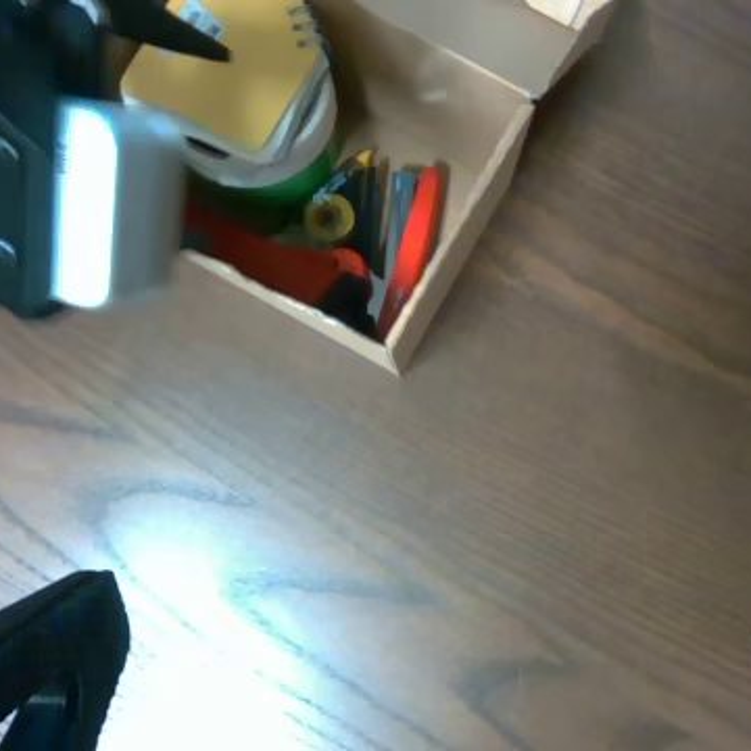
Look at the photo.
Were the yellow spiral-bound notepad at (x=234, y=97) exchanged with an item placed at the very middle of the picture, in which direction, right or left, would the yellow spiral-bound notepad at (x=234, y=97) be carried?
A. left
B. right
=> B
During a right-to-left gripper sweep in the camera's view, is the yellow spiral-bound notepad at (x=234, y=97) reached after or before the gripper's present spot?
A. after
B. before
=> A
